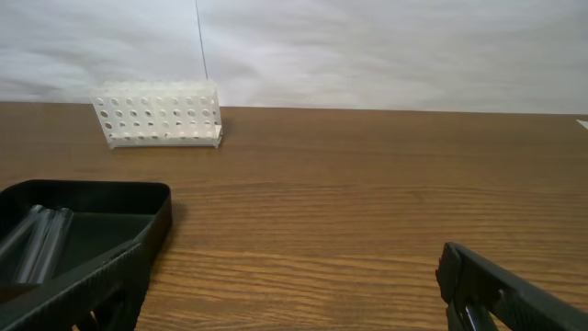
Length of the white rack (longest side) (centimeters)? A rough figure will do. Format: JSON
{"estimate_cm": 18}
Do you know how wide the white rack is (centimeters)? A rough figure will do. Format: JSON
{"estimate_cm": 10}
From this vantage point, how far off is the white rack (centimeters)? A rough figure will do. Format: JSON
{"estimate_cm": 45}
